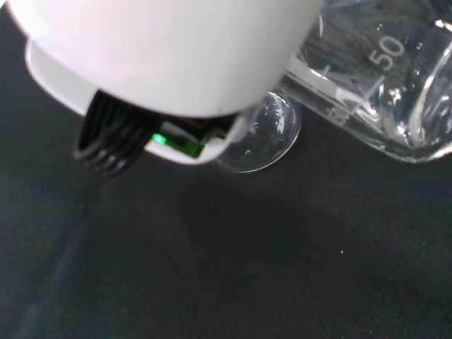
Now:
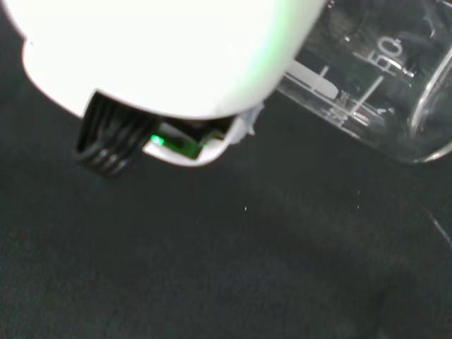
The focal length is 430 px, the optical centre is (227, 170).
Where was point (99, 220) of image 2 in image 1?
[188, 281]
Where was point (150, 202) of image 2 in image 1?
[236, 257]
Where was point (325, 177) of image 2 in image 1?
[439, 208]
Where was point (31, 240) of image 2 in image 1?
[127, 306]
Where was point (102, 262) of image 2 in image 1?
[191, 326]
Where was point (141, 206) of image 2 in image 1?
[228, 262]
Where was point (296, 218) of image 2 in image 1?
[407, 261]
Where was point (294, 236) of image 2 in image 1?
[409, 284]
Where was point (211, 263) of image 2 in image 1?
[308, 322]
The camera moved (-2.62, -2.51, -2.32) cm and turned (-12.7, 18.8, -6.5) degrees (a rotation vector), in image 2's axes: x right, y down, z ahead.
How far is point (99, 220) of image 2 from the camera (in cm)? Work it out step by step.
In image 1: (188, 281)
Lens distortion: small
Corrected for the turn = (188, 281) rotated by (12.7, -18.8, 6.5) degrees = (31, 174)
Parallax in x = 31 - 99 = -68 px
Pixels from centre = 31 - 227 = -196 px
Depth = (focal length · move right - pixels from centre · move ahead) / parallax = (430 · (-2.62) - (-196) · (-2.32)) / (-68) = (-1126.6 - 454.72) / (-68) = -1581.32 / (-68) = 23.3 cm
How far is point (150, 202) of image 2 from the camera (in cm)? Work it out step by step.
In image 1: (236, 257)
Lens distortion: small
Corrected for the turn = (236, 257) rotated by (12.7, -18.8, 6.5) degrees = (87, 154)
Parallax in x = 87 - 150 = -63 px
Pixels from centre = 87 - 227 = -140 px
Depth = (focal length · move right - pixels from centre · move ahead) / parallax = (430 · (-2.62) - (-140) · (-2.32)) / (-63) = (-1126.6 - 324.8) / (-63) = -1451.4 / (-63) = 23.0 cm
